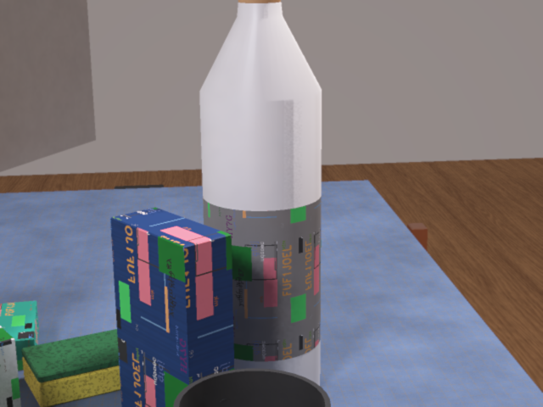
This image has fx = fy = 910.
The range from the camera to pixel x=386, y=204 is 1208mm.
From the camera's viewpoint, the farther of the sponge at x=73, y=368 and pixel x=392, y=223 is pixel x=392, y=223.
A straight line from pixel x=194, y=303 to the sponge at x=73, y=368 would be 173mm long.
